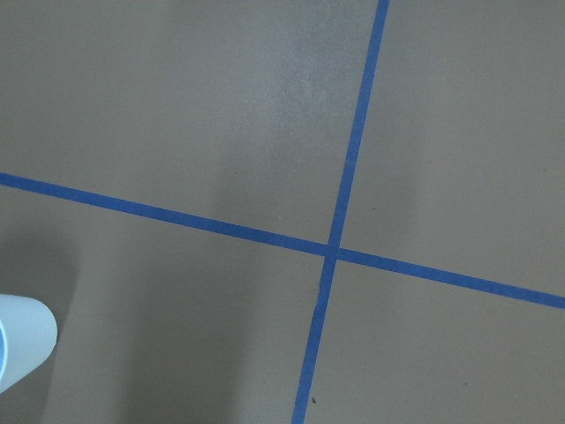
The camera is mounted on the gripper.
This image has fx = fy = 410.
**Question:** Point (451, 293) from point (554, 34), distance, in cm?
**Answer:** Roughly 26.4 cm.

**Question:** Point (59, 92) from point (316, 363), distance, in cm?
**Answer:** Roughly 31.8 cm.

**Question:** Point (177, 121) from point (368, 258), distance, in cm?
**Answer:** Roughly 20.2 cm.

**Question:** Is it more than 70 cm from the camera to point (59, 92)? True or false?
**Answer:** False.

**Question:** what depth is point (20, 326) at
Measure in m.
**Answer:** Roughly 0.269 m.

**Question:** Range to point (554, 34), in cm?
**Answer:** Roughly 38.1 cm.

